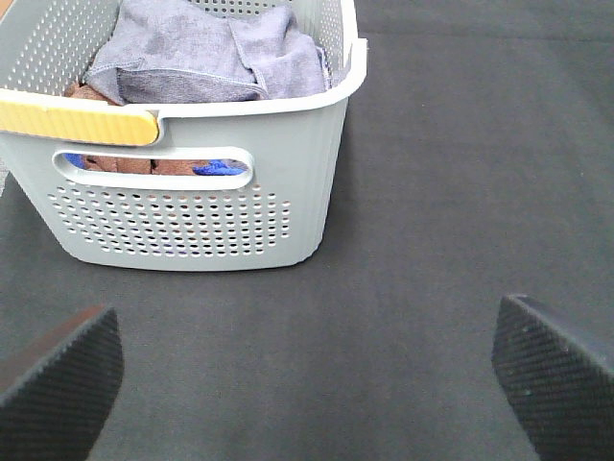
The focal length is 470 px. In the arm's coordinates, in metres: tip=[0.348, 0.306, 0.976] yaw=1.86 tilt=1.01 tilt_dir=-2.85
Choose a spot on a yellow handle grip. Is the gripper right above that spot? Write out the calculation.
Yellow handle grip: pixel (76, 120)
Going straight down, the gripper lands: below the image
Offset right in the image: about -0.122 m
Offset up in the image: about 0.147 m
Image right, in the arm's axes = (cos(yaw), sin(yaw)) = (cos(1.86), sin(1.86)) = (-0.285, 0.958)
Image up, in the arm's axes = (-sin(yaw), cos(yaw)) = (-0.958, -0.285)
Move = offset right * image right + offset up * image up = -0.122 * (-0.285, 0.958) + 0.147 * (-0.958, -0.285) = (-0.106, -0.159) m
Goal = tip + move = (0.348, 0.306) + (-0.106, -0.159) = (0.242, 0.147) m
Length of the move = sqrt((-0.106)^2 + (-0.159)^2) = 0.191 m
Lined up (within 0.02 m)? 0.191 >= 0.02, so no
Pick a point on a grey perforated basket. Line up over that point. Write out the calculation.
Grey perforated basket: pixel (191, 207)
Going straight down, the gripper lands: below the image
Offset right in the image: about -0.075 m
Offset up in the image: about 0.154 m
Image right, in the arm's axes = (cos(yaw), sin(yaw)) = (cos(1.86), sin(1.86)) = (-0.285, 0.958)
Image up, in the arm's axes = (-sin(yaw), cos(yaw)) = (-0.958, -0.285)
Move = offset right * image right + offset up * image up = -0.075 * (-0.285, 0.958) + 0.154 * (-0.958, -0.285) = (-0.126, -0.116) m
Goal = tip + move = (0.348, 0.306) + (-0.126, -0.116) = (0.222, 0.190) m
Length of the move = sqrt((-0.126)^2 + (-0.116)^2) = 0.171 m
Lined up before the move (within 0.02 m)? 0.171 >= 0.02, so no
